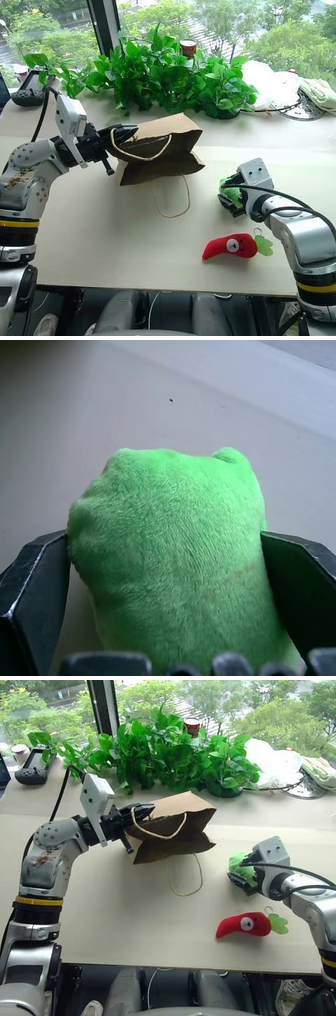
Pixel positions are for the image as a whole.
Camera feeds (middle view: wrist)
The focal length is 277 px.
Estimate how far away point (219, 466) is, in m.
0.095
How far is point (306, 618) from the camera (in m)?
0.072
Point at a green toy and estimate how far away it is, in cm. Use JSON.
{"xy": [168, 558], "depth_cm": 7.6}
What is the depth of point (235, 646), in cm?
7.3
